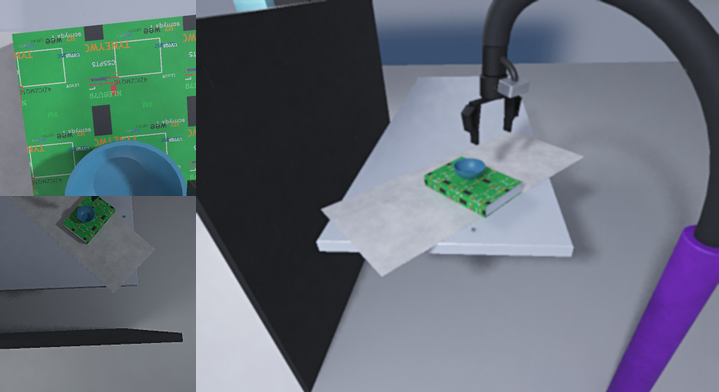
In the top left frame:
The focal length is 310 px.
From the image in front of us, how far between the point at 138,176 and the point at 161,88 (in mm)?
66

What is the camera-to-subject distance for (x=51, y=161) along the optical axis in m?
0.23

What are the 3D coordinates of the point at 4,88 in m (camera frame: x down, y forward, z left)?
(-0.008, 0.247, 0.075)

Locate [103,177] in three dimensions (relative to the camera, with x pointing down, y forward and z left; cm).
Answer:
(5.7, 22.6, -0.4)

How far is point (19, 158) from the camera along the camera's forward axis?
256 millimetres

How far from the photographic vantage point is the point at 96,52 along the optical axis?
0.22 m

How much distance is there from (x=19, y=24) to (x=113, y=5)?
75 millimetres

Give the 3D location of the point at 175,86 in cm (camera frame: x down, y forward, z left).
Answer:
(-0.8, 22.2, -5.4)

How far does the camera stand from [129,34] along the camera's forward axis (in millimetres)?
215

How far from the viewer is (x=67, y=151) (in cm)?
22.6

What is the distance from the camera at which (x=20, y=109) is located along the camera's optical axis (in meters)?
0.25

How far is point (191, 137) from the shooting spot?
0.750ft

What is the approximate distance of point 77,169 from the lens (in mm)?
197

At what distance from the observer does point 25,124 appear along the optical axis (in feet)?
0.72
